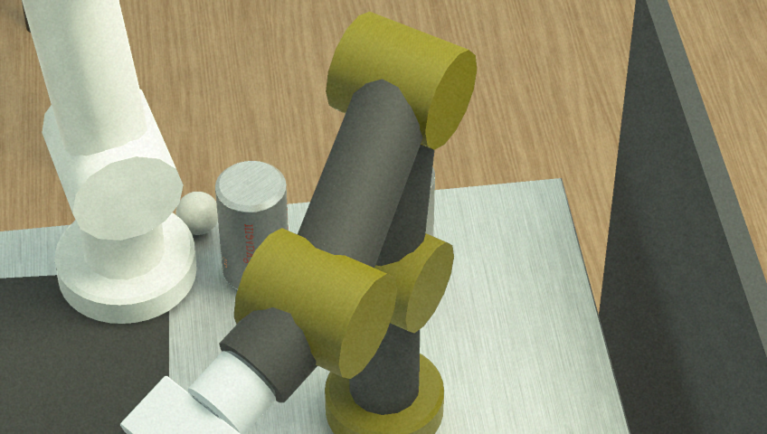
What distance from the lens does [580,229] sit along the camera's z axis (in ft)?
9.83

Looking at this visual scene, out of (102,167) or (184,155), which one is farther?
(184,155)

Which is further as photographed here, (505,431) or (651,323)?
(651,323)

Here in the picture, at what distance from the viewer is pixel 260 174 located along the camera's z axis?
6.156 ft

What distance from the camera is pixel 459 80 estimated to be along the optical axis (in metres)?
1.55

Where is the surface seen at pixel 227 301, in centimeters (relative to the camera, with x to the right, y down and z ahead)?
(-15.0, 8.1, 193.0)

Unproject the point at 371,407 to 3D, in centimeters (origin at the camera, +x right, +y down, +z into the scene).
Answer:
(-1.1, 16.9, 178.8)

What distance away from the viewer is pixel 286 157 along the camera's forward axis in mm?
3100

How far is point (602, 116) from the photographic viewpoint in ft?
10.38

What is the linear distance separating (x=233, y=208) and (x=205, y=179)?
4.020 ft

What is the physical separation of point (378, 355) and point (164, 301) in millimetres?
267

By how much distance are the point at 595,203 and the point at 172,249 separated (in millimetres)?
1223

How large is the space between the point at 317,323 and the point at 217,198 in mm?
465

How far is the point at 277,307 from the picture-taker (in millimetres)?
1432

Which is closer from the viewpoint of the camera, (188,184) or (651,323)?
(651,323)

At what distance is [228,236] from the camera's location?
1.89 meters

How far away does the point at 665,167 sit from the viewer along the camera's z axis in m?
1.84
